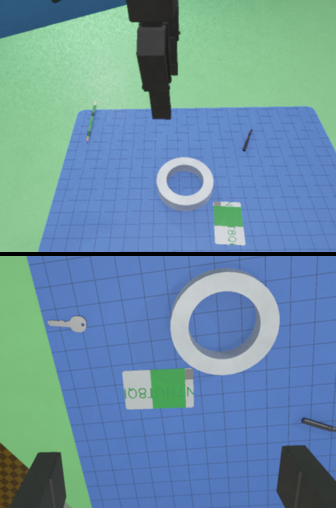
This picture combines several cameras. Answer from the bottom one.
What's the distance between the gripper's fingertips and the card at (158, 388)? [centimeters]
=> About 31.5 centimeters straight-line.
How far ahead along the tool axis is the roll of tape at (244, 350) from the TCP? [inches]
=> 10.6 inches more.
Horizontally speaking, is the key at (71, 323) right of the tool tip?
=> Nope
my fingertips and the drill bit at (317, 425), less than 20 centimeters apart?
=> Nope
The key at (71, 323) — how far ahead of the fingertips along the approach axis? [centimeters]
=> 30.1 centimeters more.
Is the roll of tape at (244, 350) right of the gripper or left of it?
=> Going by the photo, right.
